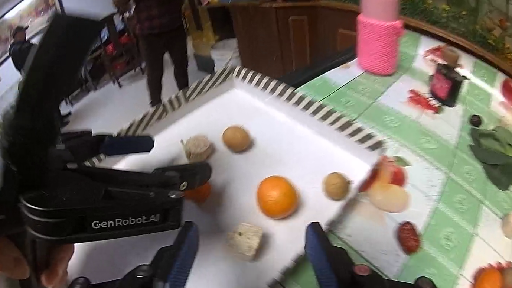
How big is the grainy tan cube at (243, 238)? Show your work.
Physical span ≈ 2.5 cm
Edges: (237, 255), (250, 224)
Span in the image = √((250 − 237)² + (255 − 224)²) = 34 px
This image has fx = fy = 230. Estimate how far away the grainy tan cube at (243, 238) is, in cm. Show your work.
Depth = focal length × physical span ÷ span in the image = 230 × 2.5 ÷ 34 = 16.9 cm
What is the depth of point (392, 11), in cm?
24.2
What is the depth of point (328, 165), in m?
0.21
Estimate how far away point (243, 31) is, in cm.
138.2
